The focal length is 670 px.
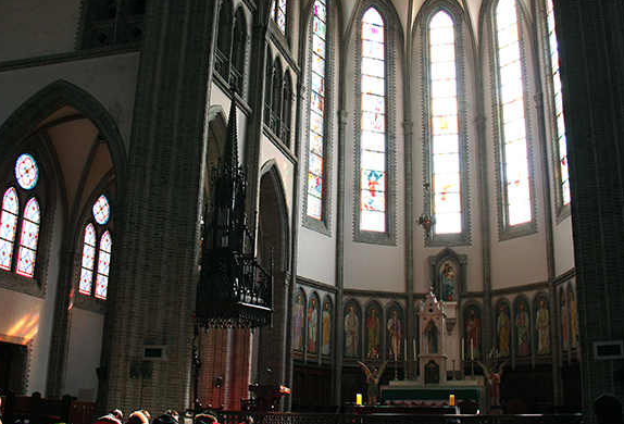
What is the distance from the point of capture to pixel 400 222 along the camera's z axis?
83.0ft

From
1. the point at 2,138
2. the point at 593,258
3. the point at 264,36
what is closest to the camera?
the point at 593,258

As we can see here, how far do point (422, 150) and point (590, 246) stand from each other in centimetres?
1446

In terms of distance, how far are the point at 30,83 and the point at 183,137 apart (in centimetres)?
502

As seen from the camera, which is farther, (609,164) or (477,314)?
(477,314)

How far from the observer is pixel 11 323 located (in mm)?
18205

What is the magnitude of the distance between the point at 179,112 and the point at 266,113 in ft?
19.0

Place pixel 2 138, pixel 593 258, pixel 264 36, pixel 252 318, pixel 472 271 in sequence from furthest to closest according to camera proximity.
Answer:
pixel 472 271
pixel 264 36
pixel 2 138
pixel 252 318
pixel 593 258

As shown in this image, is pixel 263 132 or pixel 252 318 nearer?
pixel 252 318

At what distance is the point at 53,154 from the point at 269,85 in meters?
6.81

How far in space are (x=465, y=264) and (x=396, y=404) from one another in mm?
9298

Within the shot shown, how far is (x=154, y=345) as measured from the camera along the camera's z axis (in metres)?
13.4

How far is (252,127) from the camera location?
19194 millimetres

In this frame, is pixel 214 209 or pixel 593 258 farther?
pixel 214 209

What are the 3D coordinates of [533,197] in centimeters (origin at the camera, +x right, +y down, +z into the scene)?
(765, -51, 2281)

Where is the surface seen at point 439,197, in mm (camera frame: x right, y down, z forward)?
(4908, -564, 25461)

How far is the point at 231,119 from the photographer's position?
48.4 feet

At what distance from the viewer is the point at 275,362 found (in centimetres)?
1995

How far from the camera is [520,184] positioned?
23580 millimetres

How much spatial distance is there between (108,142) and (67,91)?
2.08 metres

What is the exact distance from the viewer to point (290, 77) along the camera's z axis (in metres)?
22.8

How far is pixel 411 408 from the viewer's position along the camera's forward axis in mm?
14502

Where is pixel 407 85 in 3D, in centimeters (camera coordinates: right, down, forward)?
(382, -508, 2675)
